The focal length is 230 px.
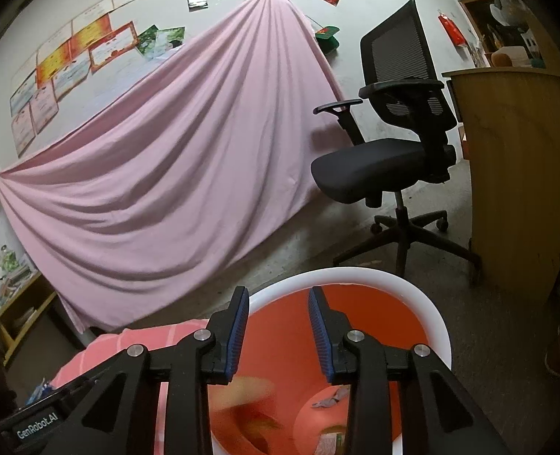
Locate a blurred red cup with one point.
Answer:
(252, 421)

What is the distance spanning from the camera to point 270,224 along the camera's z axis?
101.3cm

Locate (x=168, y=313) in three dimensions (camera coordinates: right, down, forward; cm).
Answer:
(-58.6, 44.9, 102.6)

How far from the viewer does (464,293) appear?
582mm

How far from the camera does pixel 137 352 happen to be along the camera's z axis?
0.061m

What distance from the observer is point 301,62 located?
858 millimetres

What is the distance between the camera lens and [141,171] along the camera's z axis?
79.7 centimetres

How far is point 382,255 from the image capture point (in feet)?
3.223

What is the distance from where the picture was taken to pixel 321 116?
0.947 m

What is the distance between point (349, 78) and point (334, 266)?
99.8 centimetres

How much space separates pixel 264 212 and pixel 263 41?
2.734ft

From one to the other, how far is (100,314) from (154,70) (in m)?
1.175

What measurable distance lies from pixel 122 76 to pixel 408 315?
4.204ft

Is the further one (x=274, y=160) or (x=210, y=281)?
(x=210, y=281)

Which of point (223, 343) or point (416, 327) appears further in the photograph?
point (416, 327)

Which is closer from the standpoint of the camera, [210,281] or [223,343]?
[223,343]

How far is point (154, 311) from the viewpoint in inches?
35.63

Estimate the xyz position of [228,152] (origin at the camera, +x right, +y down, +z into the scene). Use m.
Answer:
(-0.216, -0.322, 0.909)
